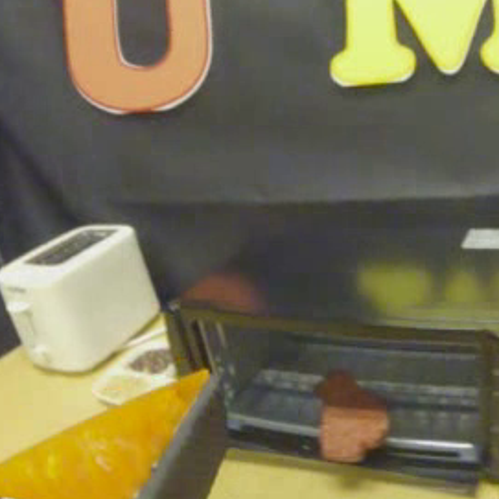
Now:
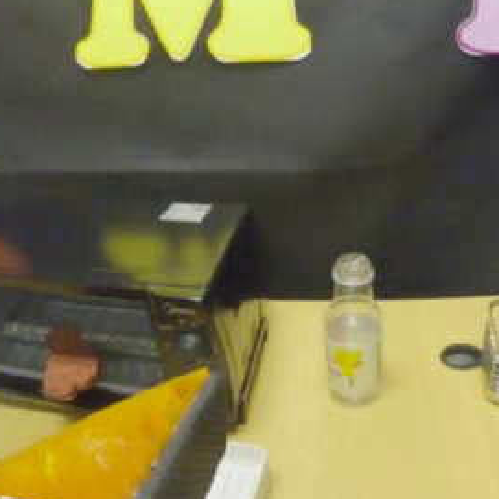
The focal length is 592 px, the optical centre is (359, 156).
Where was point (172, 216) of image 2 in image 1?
[474, 244]
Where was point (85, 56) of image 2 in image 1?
[342, 72]
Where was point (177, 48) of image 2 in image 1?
[447, 60]
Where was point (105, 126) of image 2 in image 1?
[367, 148]
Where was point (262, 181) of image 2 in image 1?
out of view
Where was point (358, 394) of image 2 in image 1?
out of view
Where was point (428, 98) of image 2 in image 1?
out of view
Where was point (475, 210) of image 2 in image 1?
out of view
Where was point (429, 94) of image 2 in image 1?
out of view
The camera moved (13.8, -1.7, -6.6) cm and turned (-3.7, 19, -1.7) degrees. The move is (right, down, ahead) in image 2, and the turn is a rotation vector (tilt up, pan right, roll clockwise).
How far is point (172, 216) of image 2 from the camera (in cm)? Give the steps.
Match in image 1: (474, 244)
Lens distortion: too large to triangulate
Depth by eye ≈ 67.0 cm
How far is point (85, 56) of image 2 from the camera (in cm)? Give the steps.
Match in image 1: (342, 72)
Lens distortion: too large to triangulate
Depth by eye ≈ 82.1 cm
